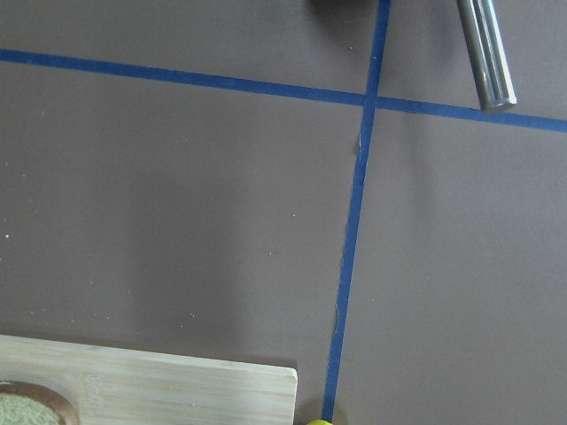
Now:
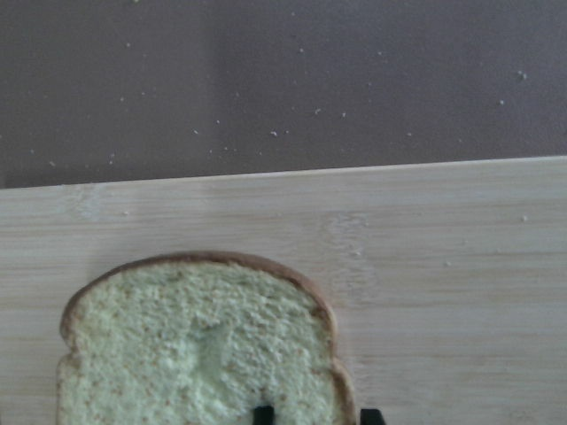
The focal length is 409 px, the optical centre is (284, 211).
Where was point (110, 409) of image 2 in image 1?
out of view
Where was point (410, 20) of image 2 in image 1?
[144, 280]
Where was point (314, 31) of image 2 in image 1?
[98, 275]
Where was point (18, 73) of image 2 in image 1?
out of view
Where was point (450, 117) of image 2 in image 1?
[156, 329]
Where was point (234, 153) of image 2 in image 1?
[49, 328]
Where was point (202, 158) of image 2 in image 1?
[32, 327]
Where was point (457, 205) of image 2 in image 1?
[143, 378]
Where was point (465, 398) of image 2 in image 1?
out of view
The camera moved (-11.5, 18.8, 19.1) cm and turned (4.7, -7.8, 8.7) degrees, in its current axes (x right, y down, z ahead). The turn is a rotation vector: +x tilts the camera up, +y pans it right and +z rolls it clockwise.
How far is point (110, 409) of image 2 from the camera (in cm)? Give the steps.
Match in image 1: out of view, so can't triangulate
Depth by eye ~ 16.3 cm
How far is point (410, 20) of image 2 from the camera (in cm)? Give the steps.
Match in image 1: (144, 280)
Lens distortion: small
With the camera's turn undone = (144, 280) rotated by (-4.7, 7.8, -8.7) degrees = (216, 328)
Disparity in y = 328 - 20 = 308 px
Pixels from centre = 328 - 211 = 117 px
Depth = (focal length * move down - pixels from centre * move ahead) / disparity = (409 * 18.8 - 117 * 19.1) / 308 = (7689.2 - 2234.7) / 308 = 5454.5 / 308 = 17.7 cm
